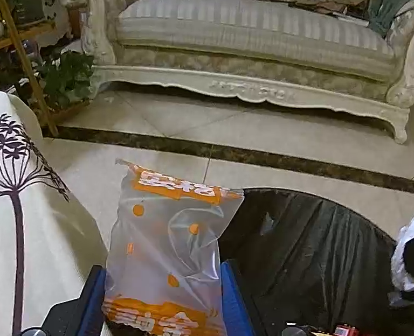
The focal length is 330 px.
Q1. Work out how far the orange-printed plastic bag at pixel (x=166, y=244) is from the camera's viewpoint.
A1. The depth is 11cm.

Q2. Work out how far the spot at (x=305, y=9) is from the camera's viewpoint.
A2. The depth is 141cm.

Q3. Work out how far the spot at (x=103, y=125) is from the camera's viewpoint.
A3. The depth is 140cm.

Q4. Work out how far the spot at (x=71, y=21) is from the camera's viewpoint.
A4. The depth is 233cm.

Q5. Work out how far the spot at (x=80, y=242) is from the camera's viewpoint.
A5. The depth is 19cm.

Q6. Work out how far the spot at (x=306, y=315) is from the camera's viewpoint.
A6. The depth is 29cm.

